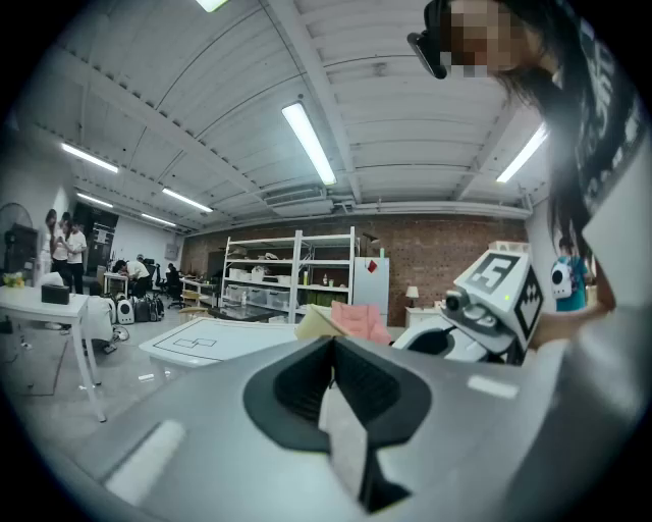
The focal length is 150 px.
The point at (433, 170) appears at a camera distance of 2.11 m.
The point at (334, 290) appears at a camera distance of 2.51 m.
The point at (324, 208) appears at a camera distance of 3.16 m.
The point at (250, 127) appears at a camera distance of 1.52 m.
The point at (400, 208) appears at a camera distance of 2.78 m.
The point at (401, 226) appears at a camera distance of 2.96 m.
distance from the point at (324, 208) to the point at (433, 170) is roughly 2.19 m
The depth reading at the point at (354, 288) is 2.41 m.
